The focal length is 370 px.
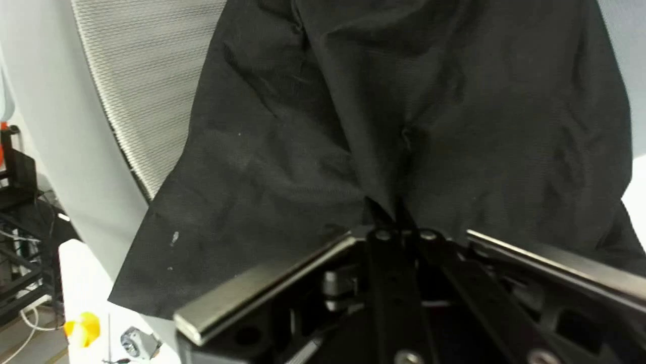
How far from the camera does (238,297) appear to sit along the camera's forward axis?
0.311 ft

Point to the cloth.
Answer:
(504, 126)

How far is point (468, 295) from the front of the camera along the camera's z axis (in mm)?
90

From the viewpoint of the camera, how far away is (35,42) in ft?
0.794

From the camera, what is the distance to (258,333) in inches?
3.41

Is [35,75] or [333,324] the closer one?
[333,324]

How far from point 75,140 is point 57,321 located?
1.568m

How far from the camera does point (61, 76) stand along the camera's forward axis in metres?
0.256

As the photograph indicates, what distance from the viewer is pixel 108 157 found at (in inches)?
10.96

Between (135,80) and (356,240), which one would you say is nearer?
(356,240)

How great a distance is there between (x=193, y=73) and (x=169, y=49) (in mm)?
27

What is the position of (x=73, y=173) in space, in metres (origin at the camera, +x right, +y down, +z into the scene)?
(-0.183, -0.007, 0.273)

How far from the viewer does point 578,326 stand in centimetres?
9.9

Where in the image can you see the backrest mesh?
(146, 66)

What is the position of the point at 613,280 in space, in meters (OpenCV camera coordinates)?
(0.079, 0.027, 0.101)

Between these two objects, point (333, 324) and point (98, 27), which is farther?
point (98, 27)

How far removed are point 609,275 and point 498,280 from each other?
0.093ft

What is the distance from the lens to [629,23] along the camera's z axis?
0.971 feet

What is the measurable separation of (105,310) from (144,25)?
854 millimetres
